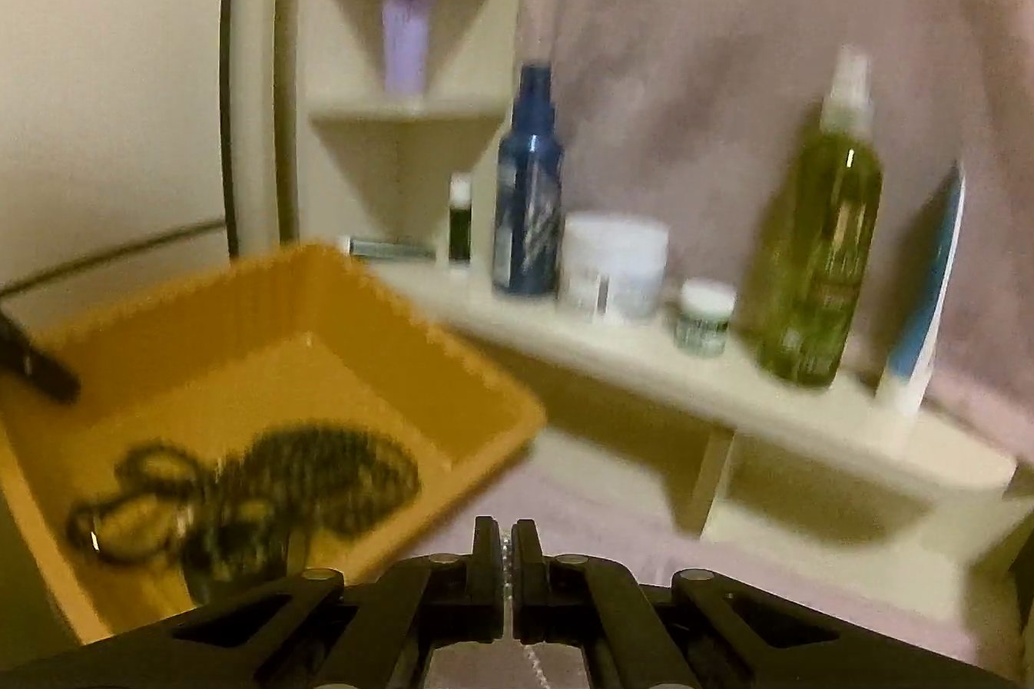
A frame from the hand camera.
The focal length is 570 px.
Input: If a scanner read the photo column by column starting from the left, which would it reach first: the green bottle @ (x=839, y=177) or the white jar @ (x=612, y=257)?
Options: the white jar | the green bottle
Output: the white jar
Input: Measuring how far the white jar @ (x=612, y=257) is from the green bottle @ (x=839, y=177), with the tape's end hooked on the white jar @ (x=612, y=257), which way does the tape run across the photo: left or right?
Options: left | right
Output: right
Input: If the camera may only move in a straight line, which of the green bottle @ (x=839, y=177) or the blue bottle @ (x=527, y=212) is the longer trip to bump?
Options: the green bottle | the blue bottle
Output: the blue bottle
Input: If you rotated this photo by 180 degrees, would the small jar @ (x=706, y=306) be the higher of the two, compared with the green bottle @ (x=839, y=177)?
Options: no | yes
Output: yes
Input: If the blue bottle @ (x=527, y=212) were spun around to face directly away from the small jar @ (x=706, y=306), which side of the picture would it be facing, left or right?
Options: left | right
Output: left
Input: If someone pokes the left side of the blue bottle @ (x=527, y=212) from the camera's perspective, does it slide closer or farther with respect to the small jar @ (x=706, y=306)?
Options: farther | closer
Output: closer
